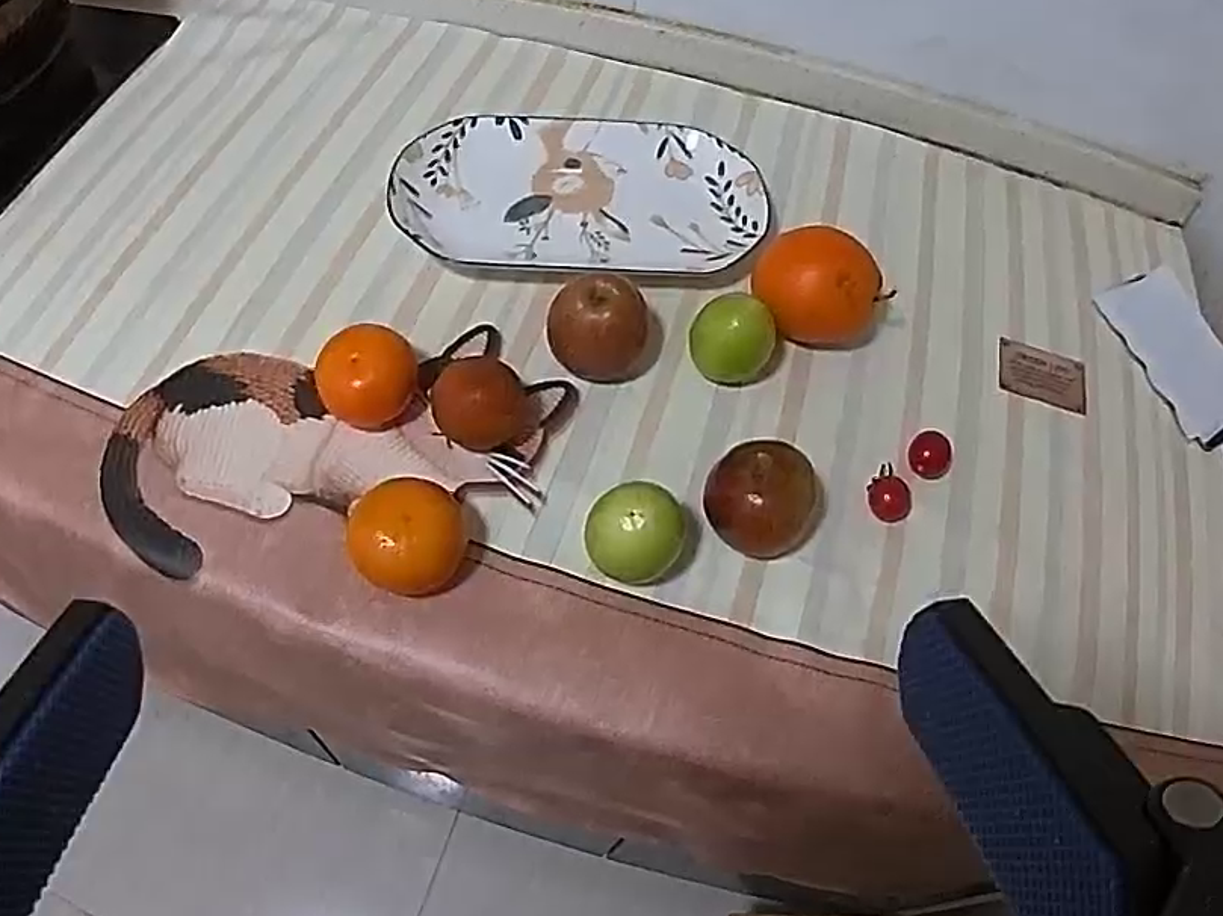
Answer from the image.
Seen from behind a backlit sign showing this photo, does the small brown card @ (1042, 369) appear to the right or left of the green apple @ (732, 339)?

left

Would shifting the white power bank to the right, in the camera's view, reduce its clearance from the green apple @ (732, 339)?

no

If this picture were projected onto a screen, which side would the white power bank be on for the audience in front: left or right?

right

